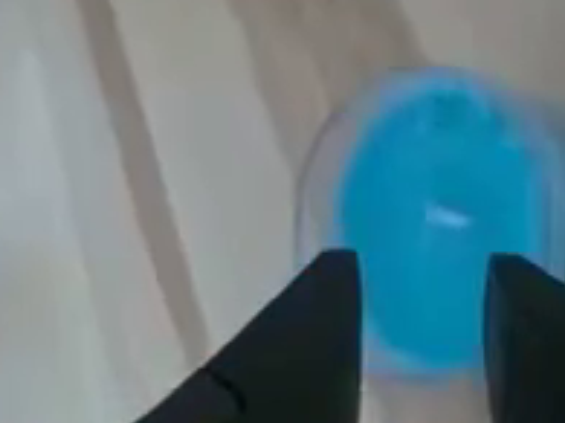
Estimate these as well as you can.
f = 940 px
depth to pixel (146, 181): 263 millimetres
range pixel (175, 221) to pixel (502, 7): 110 millimetres
pixel (430, 346) to pixel (27, 27) dist: 218 millimetres
pixel (44, 53)-pixel (349, 282) closer to camera: Pixel (349, 282)
pixel (502, 7) distance from lens: 182 millimetres
